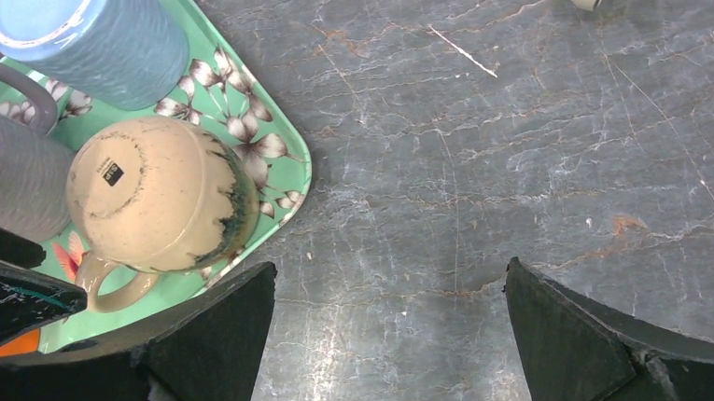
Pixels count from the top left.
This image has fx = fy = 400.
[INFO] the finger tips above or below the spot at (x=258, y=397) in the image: above
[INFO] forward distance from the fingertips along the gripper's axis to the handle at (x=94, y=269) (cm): 6.4
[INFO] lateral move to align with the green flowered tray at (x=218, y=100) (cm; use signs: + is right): -14.1
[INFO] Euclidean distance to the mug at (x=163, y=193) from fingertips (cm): 14.7
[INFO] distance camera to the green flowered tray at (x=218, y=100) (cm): 32.8
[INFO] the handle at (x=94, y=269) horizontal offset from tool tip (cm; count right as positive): -19.9
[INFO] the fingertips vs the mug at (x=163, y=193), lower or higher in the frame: lower
